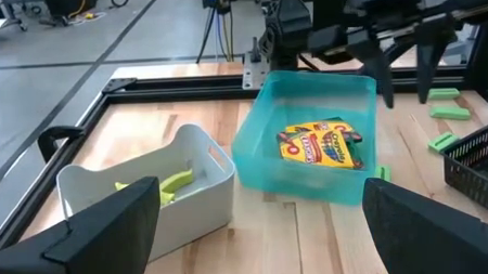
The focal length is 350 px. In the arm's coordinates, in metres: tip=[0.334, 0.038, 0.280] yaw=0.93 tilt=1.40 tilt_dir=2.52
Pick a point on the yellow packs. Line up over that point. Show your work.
Yellow packs: pixel (319, 143)
Where the gripper would land: below the image
Error right in the image ≈ 0.100 m
Error up in the image ≈ 0.354 m
Image right, in the arm's axes = (cos(yaw), sin(yaw)) = (cos(0.93), sin(0.93)) = (0.598, 0.802)
Image up, in the arm's axes = (-sin(yaw), cos(yaw)) = (-0.802, 0.598)
Move = error right · image right + error up · image up = 0.100 · (0.598, 0.802) + 0.354 · (-0.802, 0.598) = (-0.224, 0.292) m
New position = tip + move = (0.334, 0.038) + (-0.224, 0.292) = (0.110, 0.330) m
Length of the move = √((-0.224)² + 0.292²) = 0.368 m
Lined up already (within 0.02 m)? 0.368 ≥ 0.02, so no
